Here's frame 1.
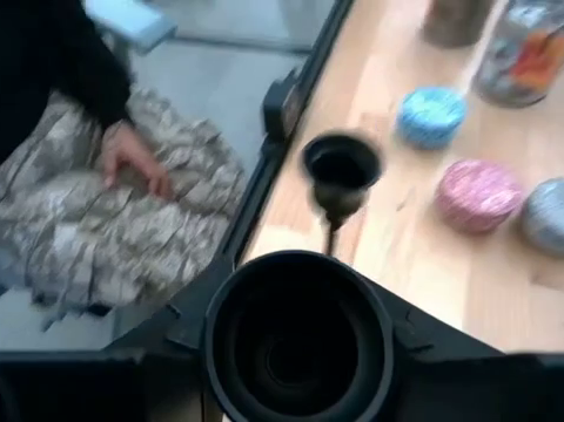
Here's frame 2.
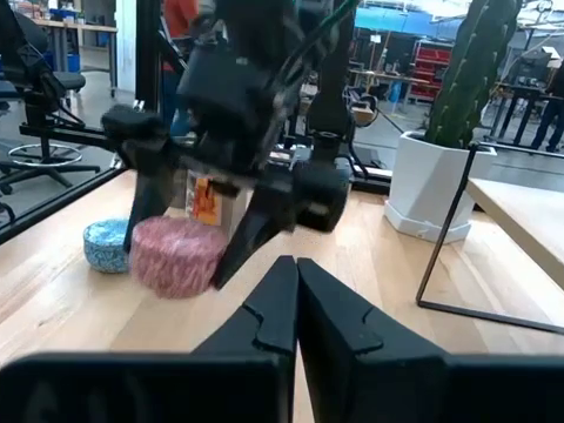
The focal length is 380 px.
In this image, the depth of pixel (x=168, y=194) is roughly 29.6 centimeters.
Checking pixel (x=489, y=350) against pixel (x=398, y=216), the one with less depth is pixel (x=489, y=350).
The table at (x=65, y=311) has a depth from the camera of 32.5 centimeters.
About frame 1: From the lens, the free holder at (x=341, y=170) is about 16.3 centimeters away.
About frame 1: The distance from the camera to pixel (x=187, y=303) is 7.3 centimeters.
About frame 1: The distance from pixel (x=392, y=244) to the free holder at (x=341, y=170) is 21.8 centimeters.
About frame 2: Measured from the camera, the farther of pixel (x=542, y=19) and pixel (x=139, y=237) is pixel (x=542, y=19).
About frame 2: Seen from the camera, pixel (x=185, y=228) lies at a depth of 25.6 centimeters.
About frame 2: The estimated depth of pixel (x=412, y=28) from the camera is 365.1 centimeters.
